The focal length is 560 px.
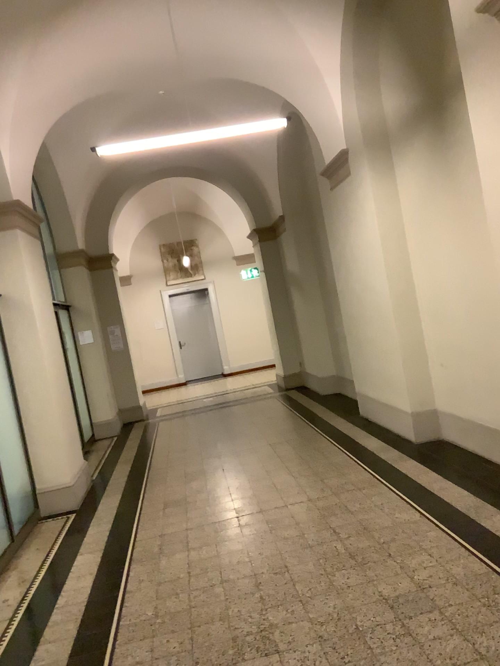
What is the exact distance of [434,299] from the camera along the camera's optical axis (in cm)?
484

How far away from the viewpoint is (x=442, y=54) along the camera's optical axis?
13.1 feet

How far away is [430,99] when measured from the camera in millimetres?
4332

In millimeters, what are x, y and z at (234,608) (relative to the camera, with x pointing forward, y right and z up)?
(2980, -77, -1520)

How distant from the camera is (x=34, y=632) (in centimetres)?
313

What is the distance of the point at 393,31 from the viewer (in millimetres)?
4547

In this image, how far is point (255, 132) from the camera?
4.34 metres

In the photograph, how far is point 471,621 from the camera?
2531 millimetres

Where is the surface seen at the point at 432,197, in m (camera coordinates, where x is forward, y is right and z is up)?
(4.60, 1.52, 1.06)

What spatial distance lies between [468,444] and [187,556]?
2.62 meters

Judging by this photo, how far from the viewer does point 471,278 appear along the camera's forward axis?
4.34 metres

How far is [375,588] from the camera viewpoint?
9.62 feet

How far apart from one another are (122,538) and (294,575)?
161 centimetres

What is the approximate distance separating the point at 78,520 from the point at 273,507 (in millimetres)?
1811

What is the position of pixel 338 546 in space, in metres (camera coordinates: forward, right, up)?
(3.48, 0.56, -1.38)

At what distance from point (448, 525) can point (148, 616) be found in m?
1.89
